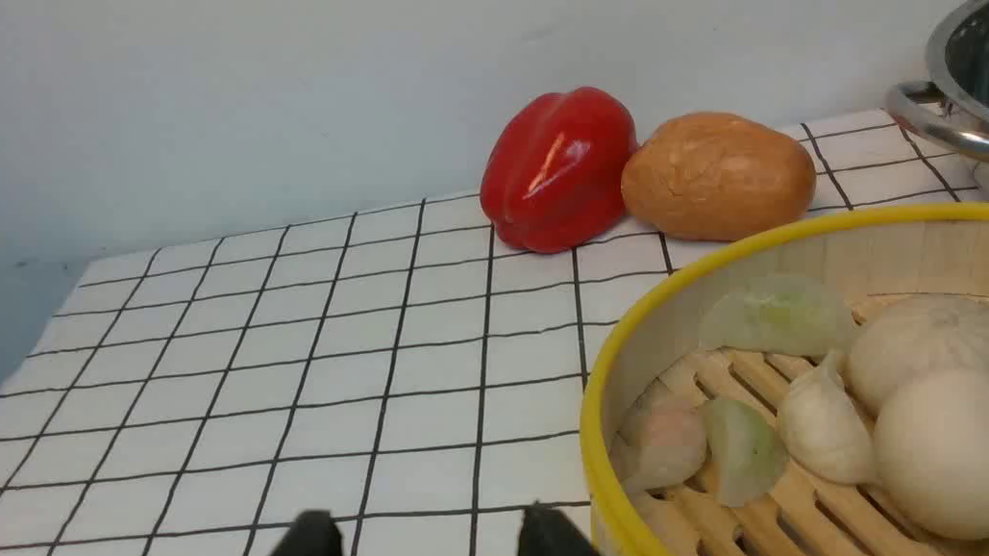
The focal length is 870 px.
Looking at the red bell pepper located at (565, 145), how wide is it? In inches, please. Format: JSON
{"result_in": 2.8}
Q: distance between the shiny pot located at (963, 59) and the brown potato located at (719, 176)? In inches, please. Format: JSON
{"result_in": 5.5}
